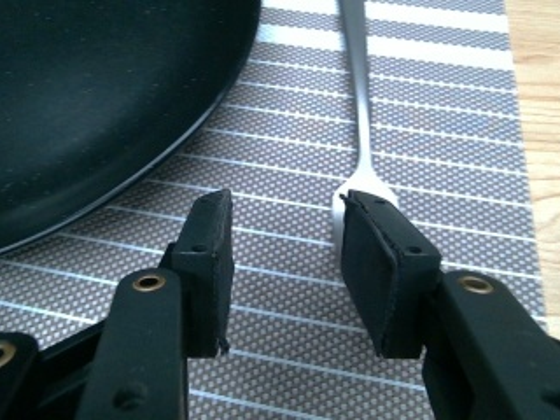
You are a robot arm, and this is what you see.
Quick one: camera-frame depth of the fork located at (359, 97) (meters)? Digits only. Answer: 0.149
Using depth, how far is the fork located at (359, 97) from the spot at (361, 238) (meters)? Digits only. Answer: 0.079
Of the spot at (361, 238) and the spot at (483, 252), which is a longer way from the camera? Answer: spot at (483, 252)
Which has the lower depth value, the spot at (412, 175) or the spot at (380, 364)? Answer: spot at (380, 364)
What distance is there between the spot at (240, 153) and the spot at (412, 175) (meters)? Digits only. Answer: 0.062
